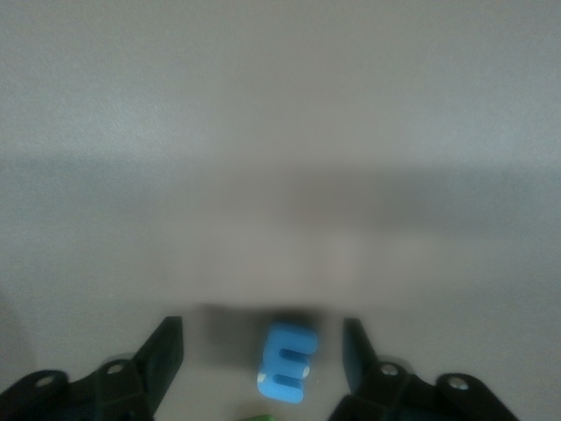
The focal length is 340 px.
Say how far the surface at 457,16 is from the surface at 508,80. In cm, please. 3.5 cm
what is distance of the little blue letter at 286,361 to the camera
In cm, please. 16.1 cm
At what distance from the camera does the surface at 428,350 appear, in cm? 16.7 cm
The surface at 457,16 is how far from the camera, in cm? 14.5 cm
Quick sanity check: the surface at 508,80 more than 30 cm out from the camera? nope
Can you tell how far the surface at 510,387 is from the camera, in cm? 16.8 cm
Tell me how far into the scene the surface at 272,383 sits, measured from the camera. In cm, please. 16.3 cm
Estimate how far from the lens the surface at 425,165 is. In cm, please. 15.4 cm
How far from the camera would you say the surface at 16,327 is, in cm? 17.2 cm
